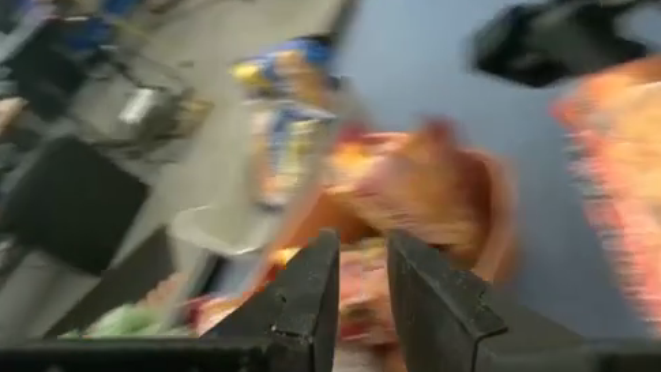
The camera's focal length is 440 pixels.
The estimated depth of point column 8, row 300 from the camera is 2800 mm.
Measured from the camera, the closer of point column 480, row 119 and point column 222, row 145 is point column 480, row 119.
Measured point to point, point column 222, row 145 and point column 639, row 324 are 2373 mm apart.
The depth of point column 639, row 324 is 253 mm.
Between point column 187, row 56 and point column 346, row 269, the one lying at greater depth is point column 187, row 56.
